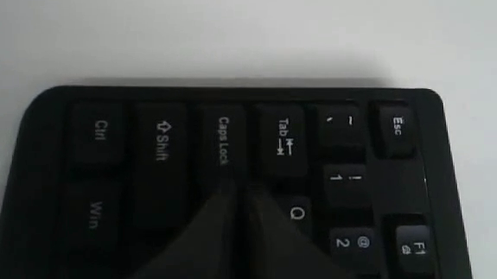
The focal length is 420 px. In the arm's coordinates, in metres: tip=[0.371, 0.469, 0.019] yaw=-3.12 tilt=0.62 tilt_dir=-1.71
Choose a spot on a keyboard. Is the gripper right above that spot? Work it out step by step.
Keyboard: at (163, 141)
Spot straight below the gripper: (228, 231)
Offset right in the picture ≈ -0.023 m
Offset up in the picture ≈ 0.027 m
Picture right, in the arm's axes = (cos(yaw), sin(yaw)) = (cos(-3.12), sin(-3.12)) = (-1.000, -0.022)
Picture up, in the arm's axes = (-sin(yaw), cos(yaw)) = (0.022, -1.000)
Move = offset right × picture right + offset up × picture up = -0.023 × (-1.000, -0.022) + 0.027 × (0.022, -1.000) = (0.024, -0.026) m
Target = tip + move = (0.371, 0.469) + (0.024, -0.026) = (0.395, 0.443) m
Length of the move = √(0.024² + (-0.026)²) = 0.035 m
Lined up (within 0.02 m)? 0.035 ≥ 0.02, so no
